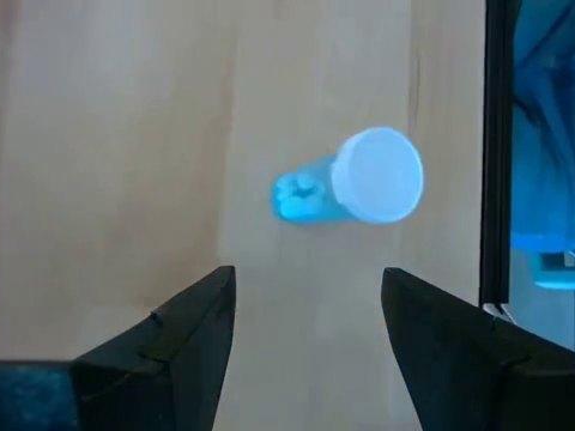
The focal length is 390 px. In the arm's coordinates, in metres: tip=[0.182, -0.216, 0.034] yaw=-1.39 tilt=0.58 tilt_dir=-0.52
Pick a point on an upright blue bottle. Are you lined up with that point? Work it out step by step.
Upright blue bottle: at (356, 186)
Where the gripper would land: (254, 275)
Error right in the image ~ 0.009 m
Error up in the image ~ 0.028 m
Image right, in the arm's axes = (cos(yaw), sin(yaw)) = (cos(-1.39), sin(-1.39)) = (0.180, -0.984)
Image up, in the arm's axes = (-sin(yaw), cos(yaw)) = (0.984, 0.180)
Move = error right * image right + error up * image up = 0.009 * (0.180, -0.984) + 0.028 * (0.984, 0.180) = (0.029, -0.004) m
New position = tip + move = (0.182, -0.216) + (0.029, -0.004) = (0.211, -0.220) m
Distance to move = sqrt(0.029**2 + (-0.004)**2) = 0.029 m
Lined up (within 0.02 m)? 0.029 >= 0.02, so no
